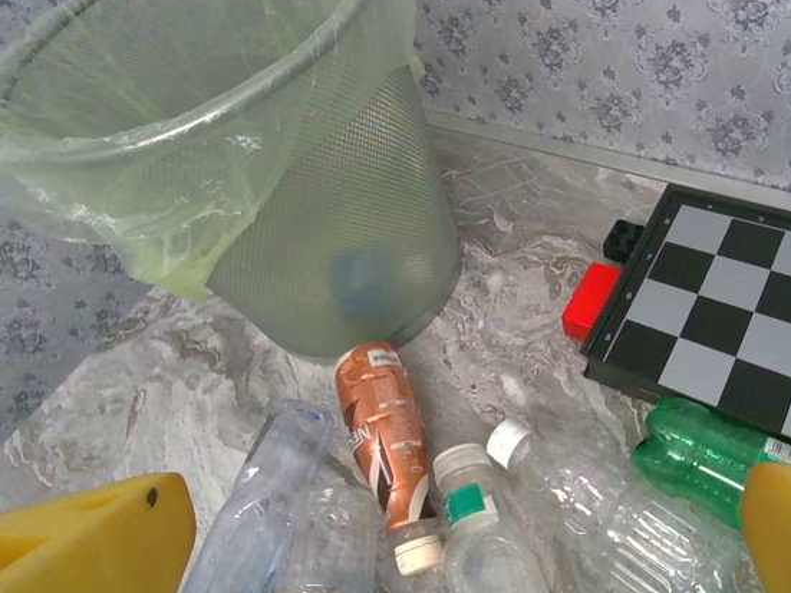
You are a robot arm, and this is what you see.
In normalised coordinates running from -1 at the right edge to +1 at the left edge, is the checkerboard located at (773, 318)'s horizontal coordinate negative or positive?
Answer: negative
In a Cartesian frame with y pointing up over the image, would subtracting the y of the green bottle located at (699, 455) from the y of the red block located at (597, 283) give a negative or positive number?
Answer: positive
In a frame centered on the green bottle located at (699, 455) with image x pointing right, is the x coordinate of the orange-brown bottle located at (381, 411) positive or negative?
Answer: negative
From the camera's view, is it untrue that the orange-brown bottle located at (381, 411) is not to the left of the red block located at (597, 283)?
Answer: yes
To extend this photo's scene beyond the green bottle located at (699, 455), continuing away from the gripper, should I add canvas on the right or left edge?
Answer: right
If paint floods the photo upward from the bottom, does the green bottle located at (699, 455) stay clear of it longer than the red block located at (597, 283)?
Answer: no
